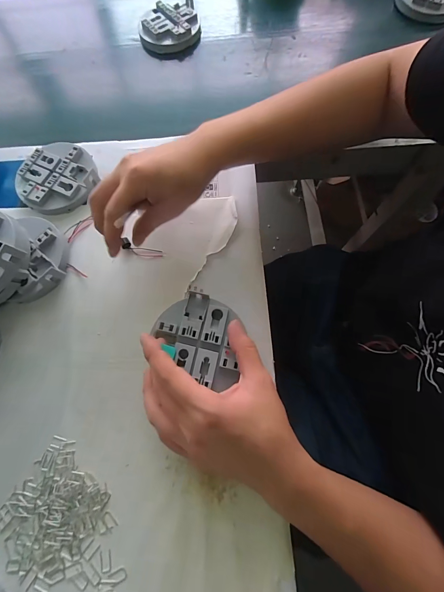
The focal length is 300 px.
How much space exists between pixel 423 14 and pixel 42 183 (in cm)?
64.4

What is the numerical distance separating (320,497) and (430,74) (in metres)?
0.364

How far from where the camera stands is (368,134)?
34.5 centimetres

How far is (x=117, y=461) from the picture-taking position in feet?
0.987

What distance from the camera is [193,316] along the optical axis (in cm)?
32.1

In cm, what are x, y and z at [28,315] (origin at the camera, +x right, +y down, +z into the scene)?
(-22.3, 2.0, 33.6)

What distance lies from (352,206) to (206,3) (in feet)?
2.324

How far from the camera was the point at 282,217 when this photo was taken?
1223 mm

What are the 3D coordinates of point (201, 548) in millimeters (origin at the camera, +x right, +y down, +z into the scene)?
(-19, 221, 286)

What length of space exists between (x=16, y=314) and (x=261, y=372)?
283mm

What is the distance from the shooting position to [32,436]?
1.002 feet

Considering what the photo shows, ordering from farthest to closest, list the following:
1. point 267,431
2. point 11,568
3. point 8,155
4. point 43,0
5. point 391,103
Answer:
point 43,0
point 8,155
point 391,103
point 11,568
point 267,431

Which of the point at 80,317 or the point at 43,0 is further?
the point at 43,0

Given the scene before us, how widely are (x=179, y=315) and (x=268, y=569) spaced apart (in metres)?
0.232

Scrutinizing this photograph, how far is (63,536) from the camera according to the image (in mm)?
283

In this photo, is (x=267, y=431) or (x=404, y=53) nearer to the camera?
(x=267, y=431)

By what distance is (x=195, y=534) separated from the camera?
0.288 meters

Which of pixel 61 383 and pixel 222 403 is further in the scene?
pixel 61 383

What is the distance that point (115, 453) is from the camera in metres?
0.303

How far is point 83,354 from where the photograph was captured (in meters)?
0.326

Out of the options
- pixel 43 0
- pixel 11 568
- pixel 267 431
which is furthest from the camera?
pixel 43 0

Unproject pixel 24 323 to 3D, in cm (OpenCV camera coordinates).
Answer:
(-22.6, 3.0, 33.3)

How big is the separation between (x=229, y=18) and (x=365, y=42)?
0.861ft
